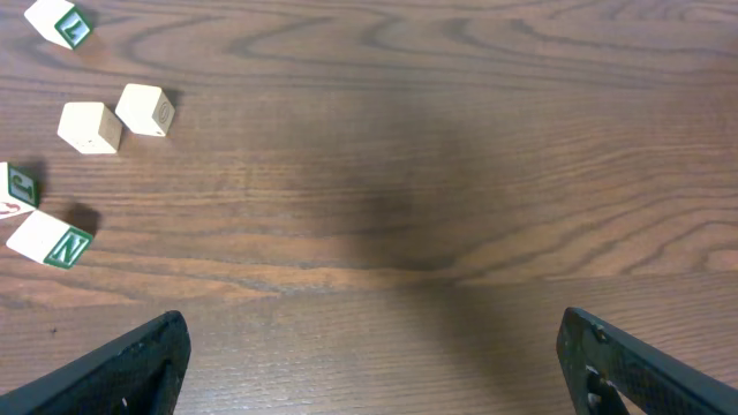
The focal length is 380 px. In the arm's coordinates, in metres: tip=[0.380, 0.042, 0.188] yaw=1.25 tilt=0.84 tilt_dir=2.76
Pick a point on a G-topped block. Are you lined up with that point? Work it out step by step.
G-topped block: at (47, 240)
Going straight down, the gripper lands at: (349, 360)
Error right in the picture: about -0.215 m
Error up in the picture: about 0.076 m
Picture right, in the arm's axes = (cos(yaw), sin(yaw)) = (cos(1.25), sin(1.25)) = (0.315, 0.949)
Picture up, in the arm's axes = (-sin(yaw), cos(yaw)) = (-0.949, 0.315)
Move = error right * picture right + error up * picture up = -0.215 * (0.315, 0.949) + 0.076 * (-0.949, 0.315) = (-0.140, -0.180) m
New position = tip + move = (0.380, 0.042) + (-0.140, -0.180) = (0.240, -0.138) m
Length of the move = sqrt((-0.140)^2 + (-0.180)^2) = 0.228 m
Lined up (within 0.02 m)? 0.228 >= 0.02, so no
